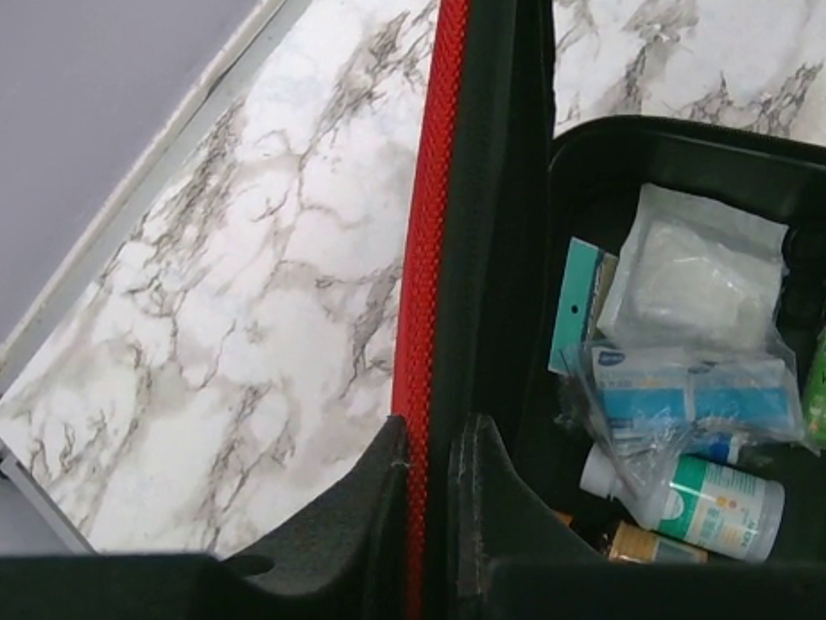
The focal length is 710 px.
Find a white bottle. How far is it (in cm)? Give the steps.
Location: (719, 508)
Opposite edges: (584, 466), (779, 528)
Apparent size = sqrt((779 - 584)**2 + (528 - 466)**2) = 205 px
True size ~ 10.0 cm
Depth = focal length * true size / apparent size = 710 * 10.0 / 205 = 34.6 cm
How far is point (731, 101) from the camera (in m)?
0.434
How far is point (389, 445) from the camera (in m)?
0.124
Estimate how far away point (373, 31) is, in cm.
50.4
